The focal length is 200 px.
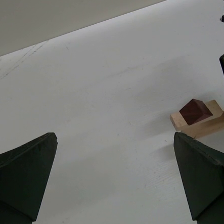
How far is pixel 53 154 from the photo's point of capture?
0.490ft

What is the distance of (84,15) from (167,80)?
12.22 inches

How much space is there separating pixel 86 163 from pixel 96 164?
0.065 ft

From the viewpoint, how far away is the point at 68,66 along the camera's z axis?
518mm

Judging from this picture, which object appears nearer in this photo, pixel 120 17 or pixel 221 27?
pixel 221 27

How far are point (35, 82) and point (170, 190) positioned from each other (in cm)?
40.2

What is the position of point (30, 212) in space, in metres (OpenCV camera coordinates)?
(-0.046, 0.057, 0.112)

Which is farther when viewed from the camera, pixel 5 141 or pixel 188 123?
pixel 5 141

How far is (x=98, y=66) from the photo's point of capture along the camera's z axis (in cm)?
50.1

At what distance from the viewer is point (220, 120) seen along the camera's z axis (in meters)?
0.357

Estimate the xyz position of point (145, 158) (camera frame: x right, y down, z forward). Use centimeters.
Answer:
(6.2, 8.5, 36.0)

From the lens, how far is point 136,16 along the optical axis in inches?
22.93

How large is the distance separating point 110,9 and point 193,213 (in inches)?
23.06

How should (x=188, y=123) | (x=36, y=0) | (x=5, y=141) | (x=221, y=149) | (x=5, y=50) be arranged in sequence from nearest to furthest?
1. (x=188, y=123)
2. (x=221, y=149)
3. (x=5, y=141)
4. (x=36, y=0)
5. (x=5, y=50)

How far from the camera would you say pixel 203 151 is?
9.8 centimetres

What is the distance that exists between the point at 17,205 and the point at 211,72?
0.451 m

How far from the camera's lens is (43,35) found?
0.573 meters

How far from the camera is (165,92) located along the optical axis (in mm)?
427

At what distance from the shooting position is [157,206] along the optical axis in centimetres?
31.4

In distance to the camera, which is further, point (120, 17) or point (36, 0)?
point (120, 17)

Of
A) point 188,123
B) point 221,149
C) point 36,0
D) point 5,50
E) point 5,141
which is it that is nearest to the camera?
point 188,123

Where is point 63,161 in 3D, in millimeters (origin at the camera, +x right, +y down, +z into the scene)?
(-93, 95, 384)

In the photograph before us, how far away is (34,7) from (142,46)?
289mm
